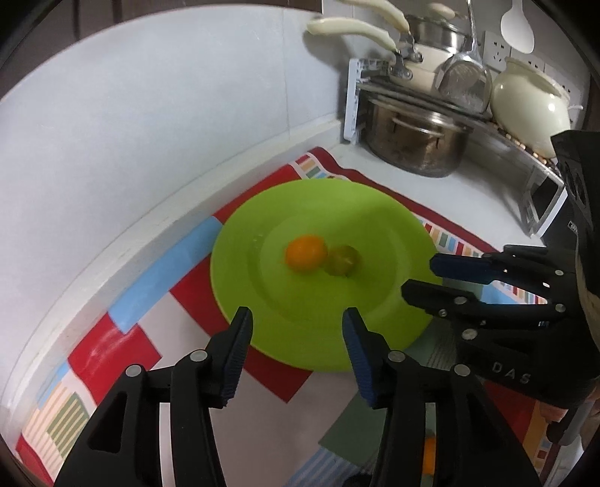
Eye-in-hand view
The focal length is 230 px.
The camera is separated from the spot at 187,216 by 8 in.
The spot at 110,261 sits 7 in from the camera.
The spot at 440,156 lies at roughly 11 in from the camera.
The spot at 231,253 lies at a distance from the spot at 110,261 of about 5 in.
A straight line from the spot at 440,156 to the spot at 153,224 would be 16 in long.
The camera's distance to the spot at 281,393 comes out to 6 in.
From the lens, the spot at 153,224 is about 8 in away.
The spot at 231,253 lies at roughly 8 in from the camera.
